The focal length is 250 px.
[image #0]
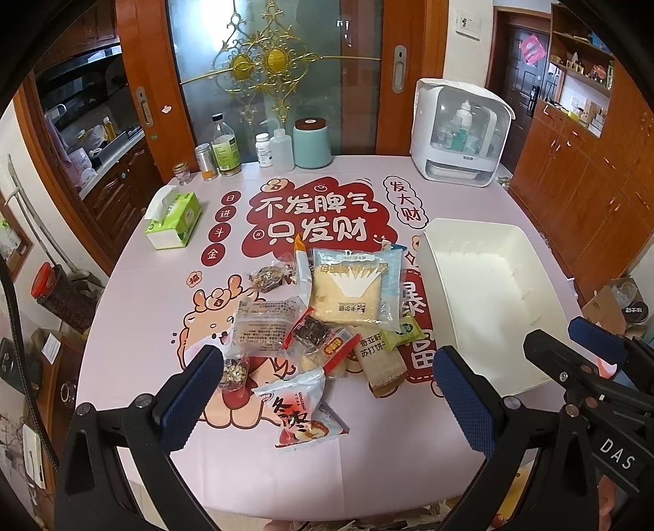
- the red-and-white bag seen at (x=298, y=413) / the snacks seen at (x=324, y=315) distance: 150 mm
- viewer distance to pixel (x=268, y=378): 341 mm
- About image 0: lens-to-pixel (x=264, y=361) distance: 357 mm
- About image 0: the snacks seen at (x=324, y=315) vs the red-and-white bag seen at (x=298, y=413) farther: The snacks
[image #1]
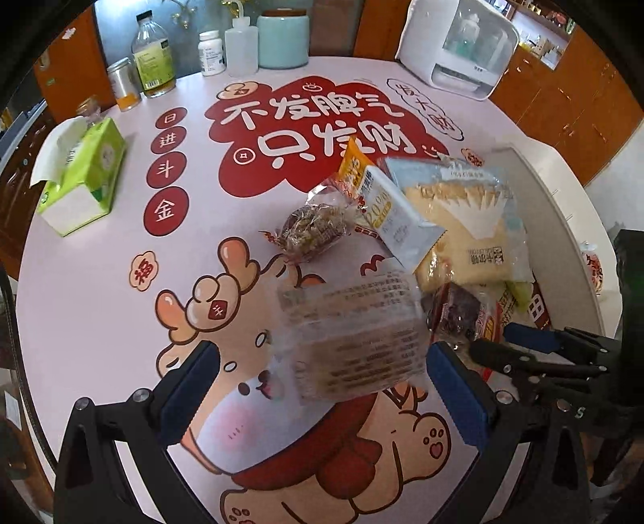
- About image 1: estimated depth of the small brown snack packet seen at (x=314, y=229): 188 mm
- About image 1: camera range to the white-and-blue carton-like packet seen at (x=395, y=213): 181 mm
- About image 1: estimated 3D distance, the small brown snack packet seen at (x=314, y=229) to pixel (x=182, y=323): 131 mm
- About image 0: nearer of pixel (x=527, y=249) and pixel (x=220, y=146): Pixel (x=527, y=249)
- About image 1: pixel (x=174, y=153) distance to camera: 246 mm
